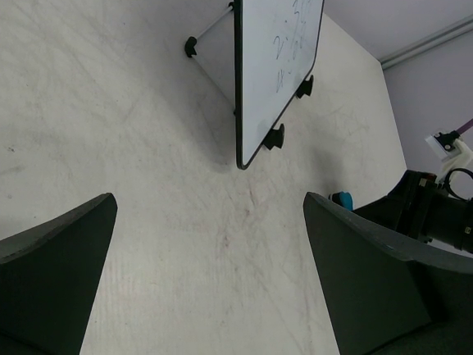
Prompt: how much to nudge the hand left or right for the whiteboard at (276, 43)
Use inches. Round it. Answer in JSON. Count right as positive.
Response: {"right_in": 3}

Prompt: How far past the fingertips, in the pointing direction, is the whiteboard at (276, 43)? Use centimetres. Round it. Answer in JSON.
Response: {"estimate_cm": 23}

